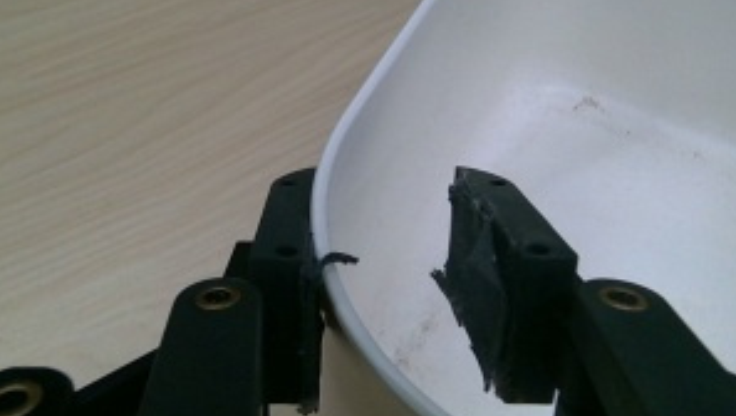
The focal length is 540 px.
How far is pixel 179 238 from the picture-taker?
0.791 feet

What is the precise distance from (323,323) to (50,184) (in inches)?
8.71

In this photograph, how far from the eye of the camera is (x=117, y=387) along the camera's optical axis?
2.57 inches

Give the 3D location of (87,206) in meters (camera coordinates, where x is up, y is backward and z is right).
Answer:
(0.001, -0.246, -0.132)

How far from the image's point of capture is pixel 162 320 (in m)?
0.219

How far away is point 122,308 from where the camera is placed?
0.220m

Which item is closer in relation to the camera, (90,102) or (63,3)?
(90,102)

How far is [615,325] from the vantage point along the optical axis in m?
0.067

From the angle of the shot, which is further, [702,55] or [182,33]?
[182,33]

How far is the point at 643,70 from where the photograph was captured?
0.281 meters

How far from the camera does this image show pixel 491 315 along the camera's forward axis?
84 mm

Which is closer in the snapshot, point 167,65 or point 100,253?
point 100,253

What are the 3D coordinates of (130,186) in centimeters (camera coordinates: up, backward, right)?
(1.0, -25.4, -11.5)

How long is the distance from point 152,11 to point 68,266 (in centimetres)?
18.3

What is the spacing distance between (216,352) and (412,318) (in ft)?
0.524

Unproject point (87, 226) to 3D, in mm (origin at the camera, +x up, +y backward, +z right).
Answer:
(-8, -240, -128)

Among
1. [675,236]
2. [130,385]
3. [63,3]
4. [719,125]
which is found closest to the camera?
[130,385]

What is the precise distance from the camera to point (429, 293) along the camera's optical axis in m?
0.225

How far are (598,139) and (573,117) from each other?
17 mm

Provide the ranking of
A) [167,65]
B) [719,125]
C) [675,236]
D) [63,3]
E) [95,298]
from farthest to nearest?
[63,3] > [167,65] > [719,125] > [675,236] > [95,298]

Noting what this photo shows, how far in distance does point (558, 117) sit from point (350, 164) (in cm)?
19.3

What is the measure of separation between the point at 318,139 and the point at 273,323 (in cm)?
20.9

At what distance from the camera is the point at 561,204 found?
0.263 m
